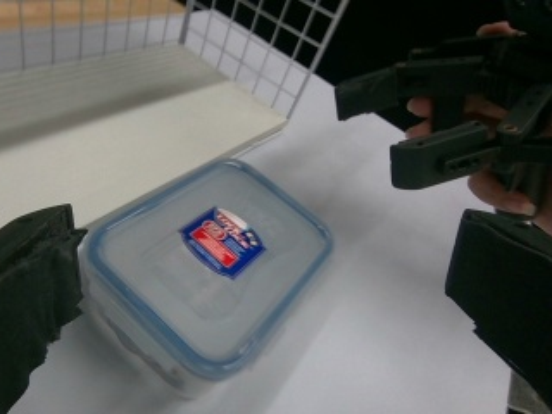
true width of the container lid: 0.088 metres
